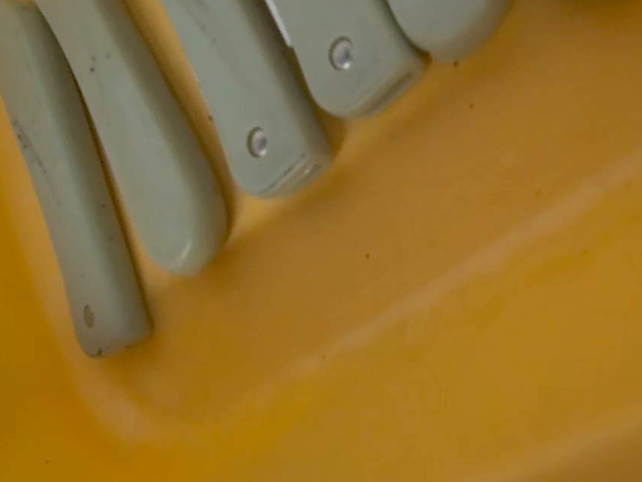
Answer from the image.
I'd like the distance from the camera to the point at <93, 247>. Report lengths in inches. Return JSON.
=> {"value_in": 5.6}
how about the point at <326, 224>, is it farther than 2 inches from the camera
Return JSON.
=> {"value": true}
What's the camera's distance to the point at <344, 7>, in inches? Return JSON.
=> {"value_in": 3.6}
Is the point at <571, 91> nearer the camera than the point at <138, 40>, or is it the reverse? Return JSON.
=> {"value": "point at <571, 91>"}
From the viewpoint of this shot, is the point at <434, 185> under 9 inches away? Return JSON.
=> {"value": true}
